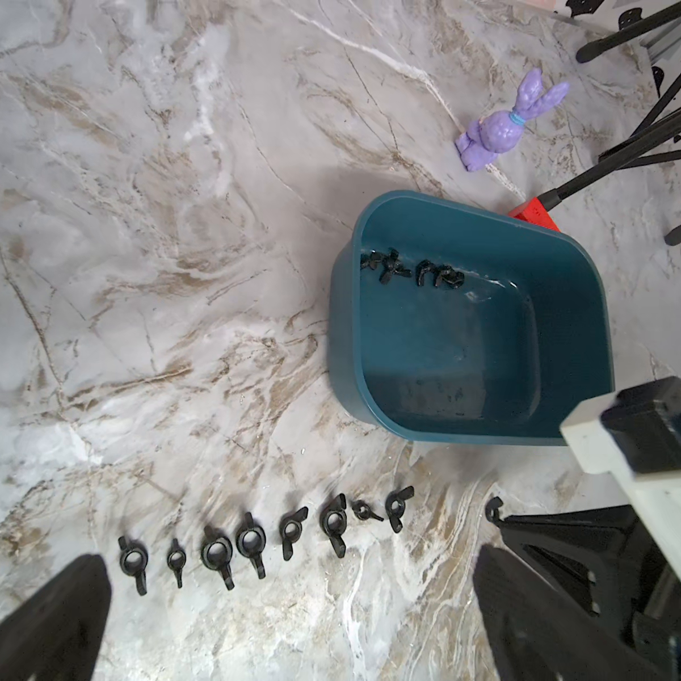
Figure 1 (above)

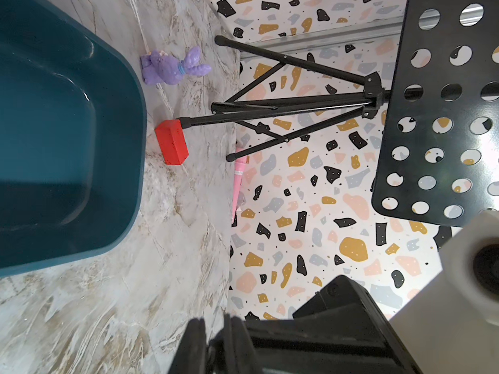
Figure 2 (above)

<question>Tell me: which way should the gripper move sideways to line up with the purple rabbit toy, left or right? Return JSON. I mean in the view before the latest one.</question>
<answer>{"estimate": "right"}</answer>
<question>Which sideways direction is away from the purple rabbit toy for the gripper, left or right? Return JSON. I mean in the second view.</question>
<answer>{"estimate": "right"}</answer>
